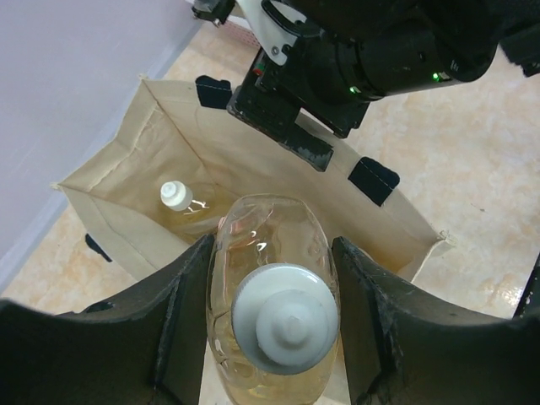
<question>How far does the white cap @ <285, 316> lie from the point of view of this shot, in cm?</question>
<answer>The depth is 9.8 cm.</answer>
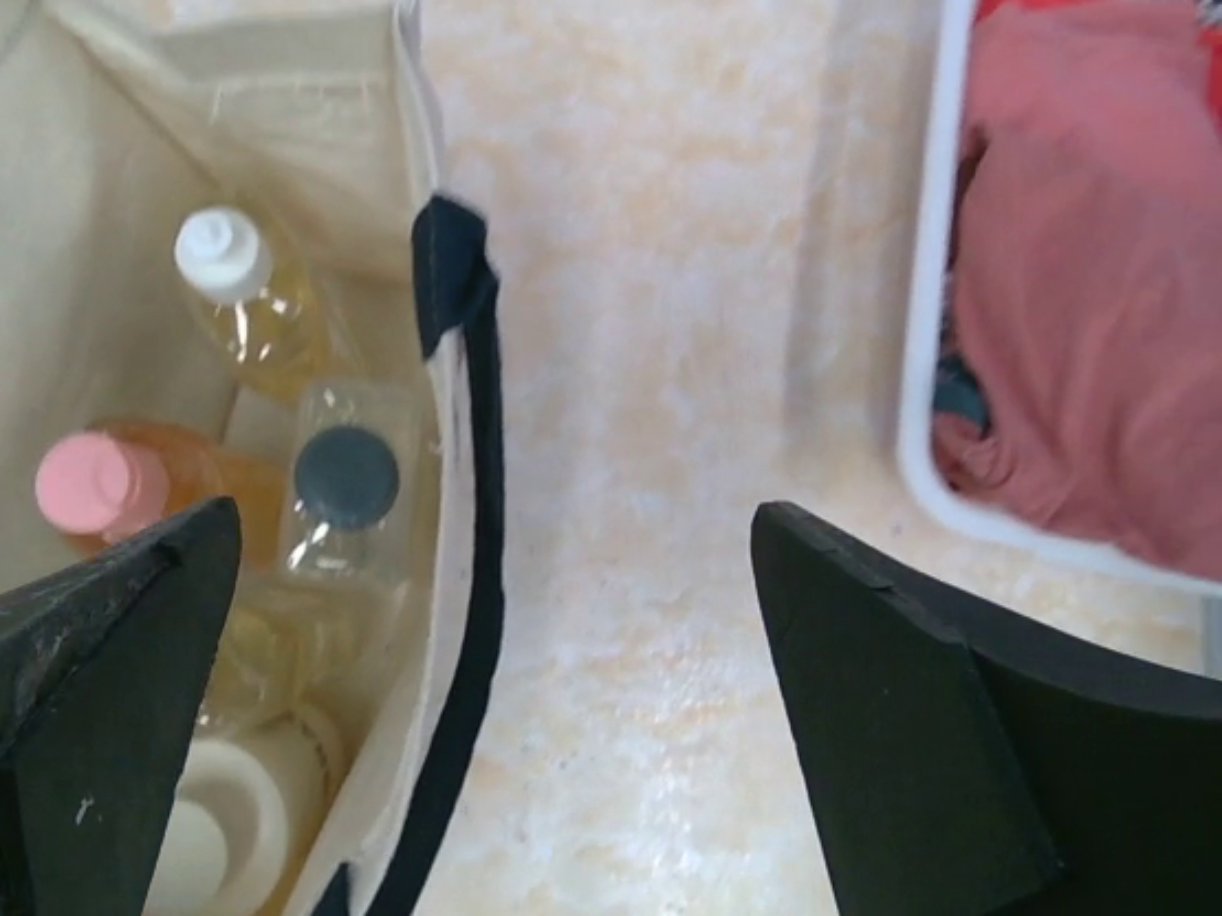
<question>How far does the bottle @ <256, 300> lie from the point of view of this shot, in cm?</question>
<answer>The depth is 33.2 cm.</answer>
